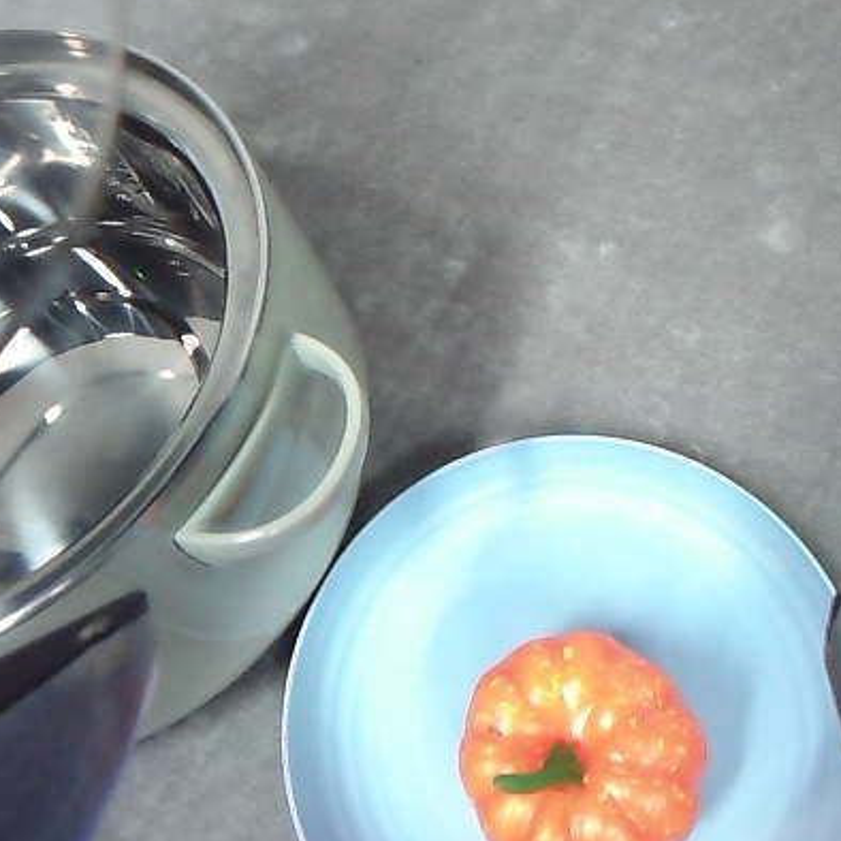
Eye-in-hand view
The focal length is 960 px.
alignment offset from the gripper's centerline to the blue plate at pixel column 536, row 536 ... Right by 0.017 m, then down by 0.101 m.
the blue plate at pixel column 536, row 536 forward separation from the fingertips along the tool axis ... 0.220 m.
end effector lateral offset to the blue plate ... Right by 0.017 m.
